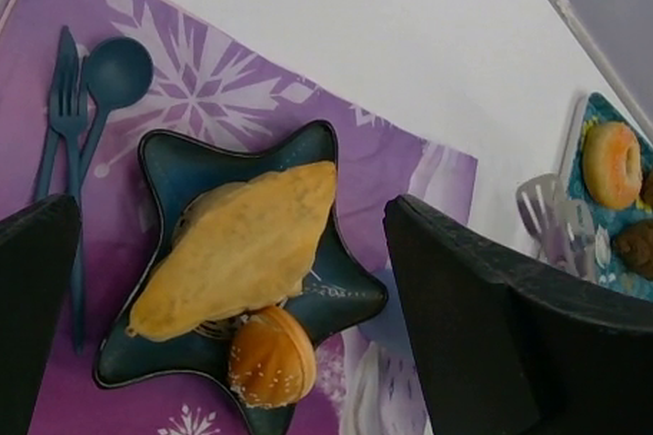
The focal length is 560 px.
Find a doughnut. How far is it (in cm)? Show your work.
Location: (613, 178)
Endpoints: (608, 122), (614, 209)
Apparent size = √((614 - 608)² + (209 - 122)²) = 87 px
Physical size ≈ 9.7 cm
Depth = focal length × physical size / apparent size = 560 × 9.7 / 87 = 62.4 cm
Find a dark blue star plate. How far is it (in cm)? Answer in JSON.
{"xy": [184, 168], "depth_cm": 34.7}
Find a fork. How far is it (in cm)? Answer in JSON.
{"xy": [66, 96], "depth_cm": 33.4}
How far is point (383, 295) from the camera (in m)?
0.409
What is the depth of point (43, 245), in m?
0.125
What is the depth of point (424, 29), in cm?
50.5
